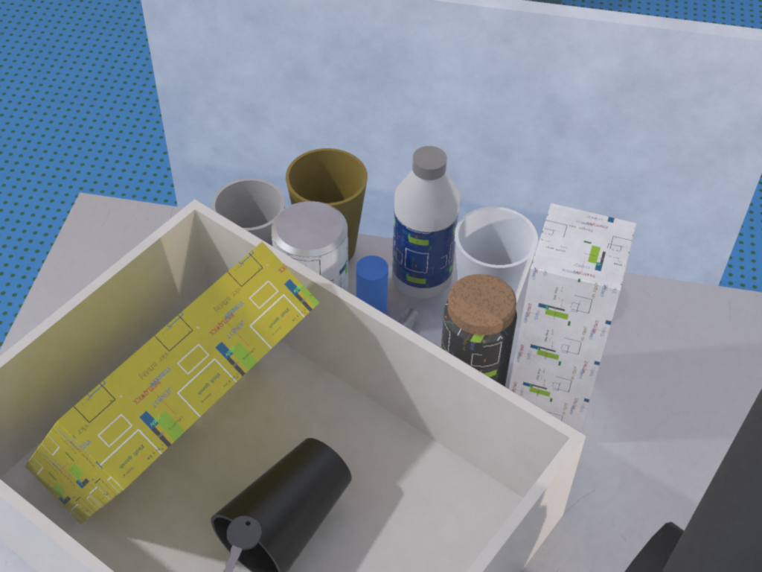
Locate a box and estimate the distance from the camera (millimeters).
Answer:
(169, 383), 799 millimeters

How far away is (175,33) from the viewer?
130.1 centimetres

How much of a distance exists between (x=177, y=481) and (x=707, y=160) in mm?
736

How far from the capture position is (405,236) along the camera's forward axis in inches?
39.71

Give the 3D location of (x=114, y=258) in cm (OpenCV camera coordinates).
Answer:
(-26.3, -2.8, 109.2)

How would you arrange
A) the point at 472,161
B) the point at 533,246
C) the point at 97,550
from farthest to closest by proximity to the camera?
the point at 472,161 > the point at 533,246 > the point at 97,550

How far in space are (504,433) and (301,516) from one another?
6.82 inches

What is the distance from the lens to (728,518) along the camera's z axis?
2.099 feet

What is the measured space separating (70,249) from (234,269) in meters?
0.32

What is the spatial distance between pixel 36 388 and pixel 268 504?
0.23 m

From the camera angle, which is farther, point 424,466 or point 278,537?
point 424,466

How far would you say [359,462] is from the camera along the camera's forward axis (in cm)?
94.3

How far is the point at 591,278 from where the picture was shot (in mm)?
809

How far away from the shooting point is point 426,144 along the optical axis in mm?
1361

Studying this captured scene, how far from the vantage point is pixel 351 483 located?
3.049 ft

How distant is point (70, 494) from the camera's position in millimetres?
861

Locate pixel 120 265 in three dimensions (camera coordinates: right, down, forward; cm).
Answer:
(-21.9, -1.7, 92.7)

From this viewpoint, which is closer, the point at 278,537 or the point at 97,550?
the point at 278,537

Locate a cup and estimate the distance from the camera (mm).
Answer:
(286, 505), 841 mm
